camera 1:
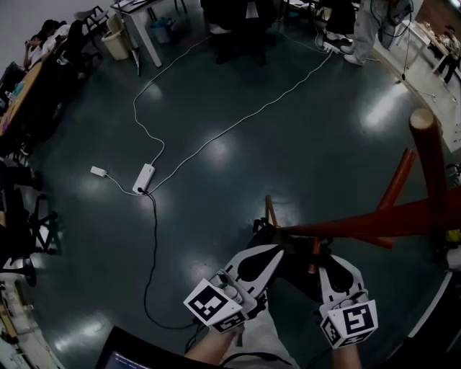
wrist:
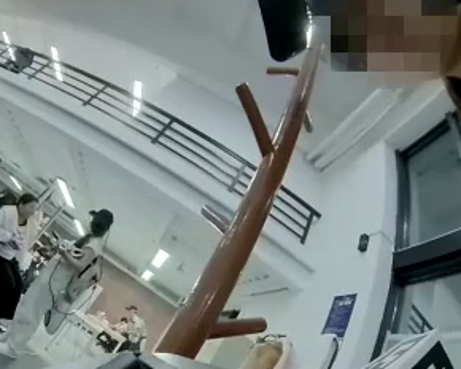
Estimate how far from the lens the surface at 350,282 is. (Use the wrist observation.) The surface at 350,282 sits 2.41m from the camera.
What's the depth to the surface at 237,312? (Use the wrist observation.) The estimated depth of the surface at 237,312 from the camera is 3.95m.
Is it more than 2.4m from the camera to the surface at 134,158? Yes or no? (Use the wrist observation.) yes
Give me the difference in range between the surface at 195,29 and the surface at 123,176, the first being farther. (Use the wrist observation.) The surface at 195,29 is farther from the camera than the surface at 123,176 by 1.02m.
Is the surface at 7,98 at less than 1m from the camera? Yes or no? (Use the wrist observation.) no
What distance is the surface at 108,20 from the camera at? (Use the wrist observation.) From the lens, the surface at 108,20 is about 4.02m away.
